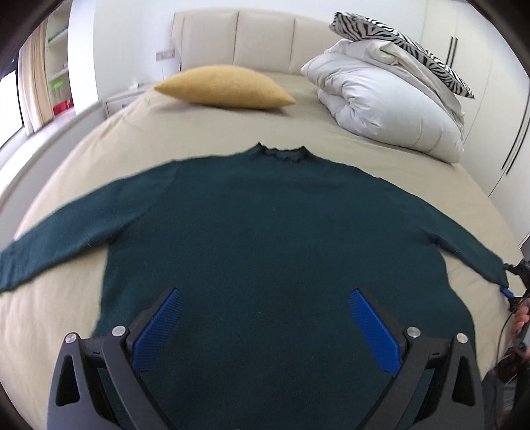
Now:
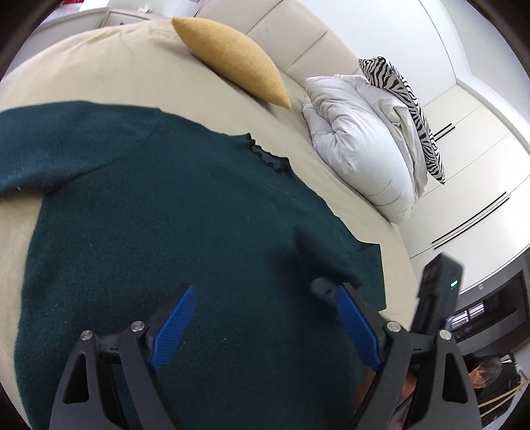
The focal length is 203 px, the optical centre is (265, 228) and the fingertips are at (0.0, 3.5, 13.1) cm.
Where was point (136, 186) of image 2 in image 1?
[171, 218]
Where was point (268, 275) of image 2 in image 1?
[302, 250]
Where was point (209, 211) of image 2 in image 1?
[234, 215]
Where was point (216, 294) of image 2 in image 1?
[249, 276]
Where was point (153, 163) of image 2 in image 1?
[180, 198]
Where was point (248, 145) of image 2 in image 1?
[261, 151]
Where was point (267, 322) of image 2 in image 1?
[304, 293]
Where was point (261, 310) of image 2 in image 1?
[296, 284]
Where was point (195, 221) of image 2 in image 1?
[223, 226]
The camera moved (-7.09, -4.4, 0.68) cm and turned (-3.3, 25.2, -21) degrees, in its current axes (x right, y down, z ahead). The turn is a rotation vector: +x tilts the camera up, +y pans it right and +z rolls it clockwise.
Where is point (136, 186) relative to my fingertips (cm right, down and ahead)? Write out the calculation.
Same point in image 1: (171, 218)
Lens distortion: too large to triangulate
Depth by eye ≈ 15.4 cm
Right of the camera ≈ -11.7 cm
Down from the camera ≈ -3.8 cm
From the fingertips = (right, down, depth) - fingertips = (-11.7, -3.8, 15.4) - (0.0, 3.5, 13.1) = (-11.7, -7.3, 2.3) cm
Would the fingertips close on that exact spot? no
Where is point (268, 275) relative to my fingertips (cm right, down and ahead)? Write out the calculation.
Same point in image 1: (302, 250)
Lens distortion: small
Without the rotation = (302, 250) rotated by (3.3, -25.2, 21) degrees = (205, 234)
Shift in x = 205 - 268 = -63 px
Pixels from centre = 205 - 265 = -60 px
Depth = (focal length · move right - pixels from centre · move ahead) / shift = (203 · (-7.09) - (-60) · 0.68) / (-63) = (-1439.27 - (-40.8)) / (-63) = -1398.47 / (-63) = 22.2 cm
Right of the camera = (x - centre x) · depth / focal length = (268 - 265) · 22.2 / 203 = 0.3 cm
Down from the camera = (y - centre y) · depth / focal length = (275 - 228) · 22.2 / 203 = 5.1 cm
From the fingertips = (right, down, depth) - fingertips = (0.3, 5.1, 22.2) - (0.0, 3.5, 13.1) = (0.3, 1.6, 9.1) cm
Would the fingertips close on that exact spot? no
